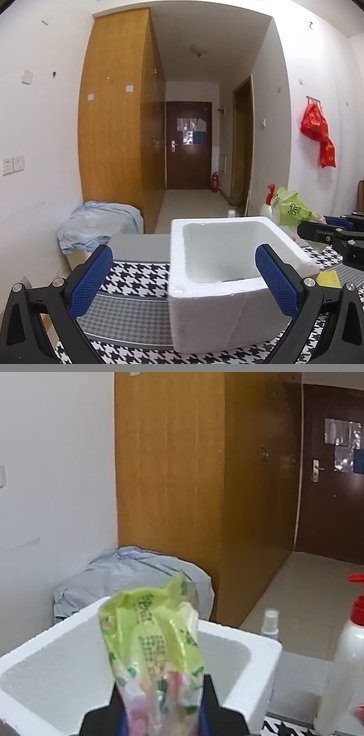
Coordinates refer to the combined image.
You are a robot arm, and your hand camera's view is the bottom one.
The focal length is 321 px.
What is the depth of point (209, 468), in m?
1.321
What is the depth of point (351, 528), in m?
3.186
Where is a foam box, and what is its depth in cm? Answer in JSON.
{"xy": [38, 726], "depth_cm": 16.4}
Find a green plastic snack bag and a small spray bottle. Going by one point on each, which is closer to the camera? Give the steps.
Green plastic snack bag: pixel (152, 642), depth ≈ 11.5 cm
Small spray bottle: pixel (270, 621), depth ≈ 36.7 cm
Compare the depths: 11.5 < 36.7
Answer: green plastic snack bag
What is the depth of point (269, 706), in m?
0.395
